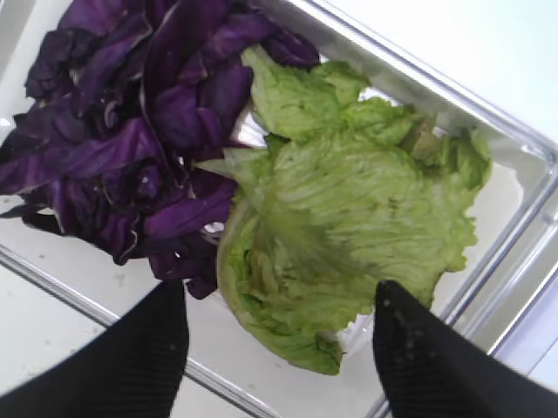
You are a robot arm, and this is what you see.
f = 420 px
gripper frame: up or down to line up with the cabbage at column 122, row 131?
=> Up.
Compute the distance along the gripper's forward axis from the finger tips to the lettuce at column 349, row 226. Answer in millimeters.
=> 40 millimeters.
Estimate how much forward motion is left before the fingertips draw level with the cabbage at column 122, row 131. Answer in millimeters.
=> 72 millimeters.
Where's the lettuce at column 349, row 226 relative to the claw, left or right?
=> Right.
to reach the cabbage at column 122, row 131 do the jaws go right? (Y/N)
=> N.
